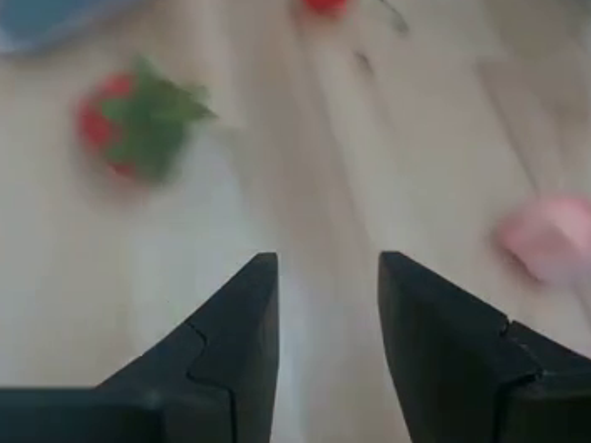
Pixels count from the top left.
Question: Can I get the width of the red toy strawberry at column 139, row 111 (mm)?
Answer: approximately 31 millimeters

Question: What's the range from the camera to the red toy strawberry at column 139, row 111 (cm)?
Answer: approximately 16.1 centimeters

